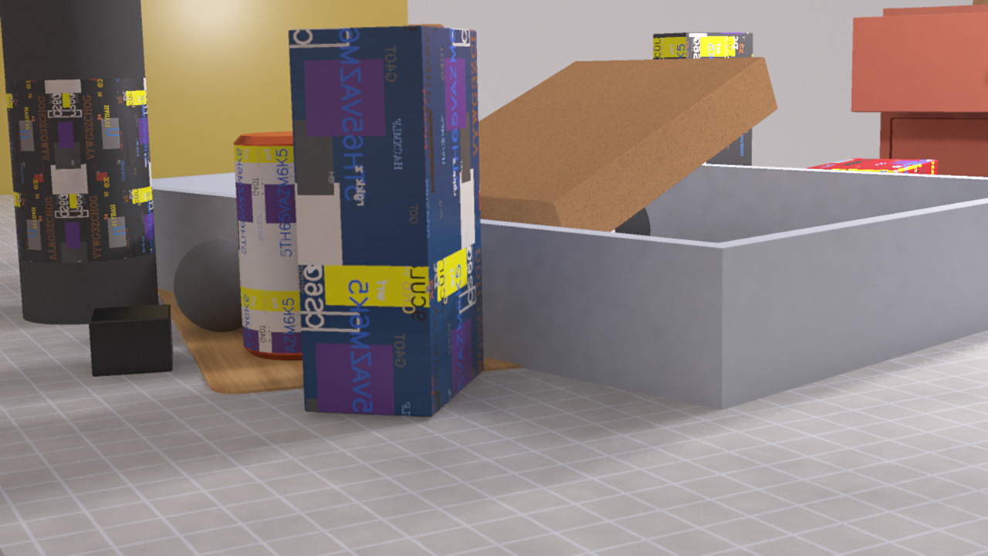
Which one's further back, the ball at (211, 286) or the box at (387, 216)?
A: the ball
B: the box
A: the ball
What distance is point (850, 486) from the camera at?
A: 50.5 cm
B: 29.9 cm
A: 50.5 cm
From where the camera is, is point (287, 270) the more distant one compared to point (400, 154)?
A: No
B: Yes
B: Yes
